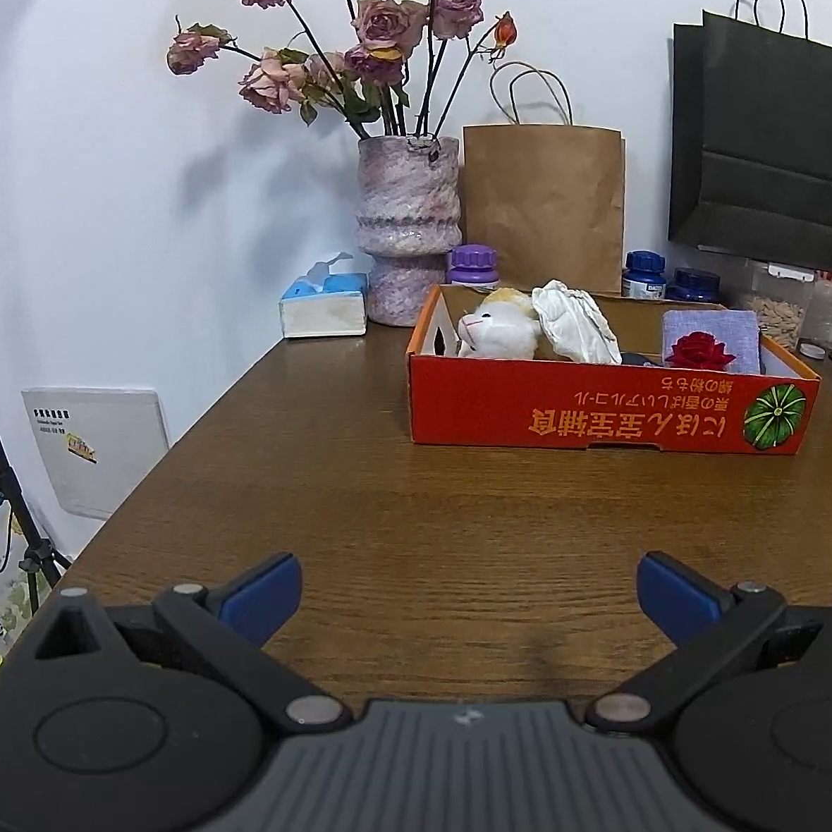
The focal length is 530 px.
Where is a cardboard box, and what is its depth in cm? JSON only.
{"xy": [550, 400], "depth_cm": 36.5}
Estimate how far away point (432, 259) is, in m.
0.613
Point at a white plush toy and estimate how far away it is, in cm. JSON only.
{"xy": [503, 330], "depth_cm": 38.8}
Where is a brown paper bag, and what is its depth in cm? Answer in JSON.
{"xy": [542, 196], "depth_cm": 60.2}
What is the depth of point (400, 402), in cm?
45.1
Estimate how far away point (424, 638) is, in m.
0.230
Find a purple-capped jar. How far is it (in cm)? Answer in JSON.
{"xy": [472, 263], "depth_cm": 59.5}
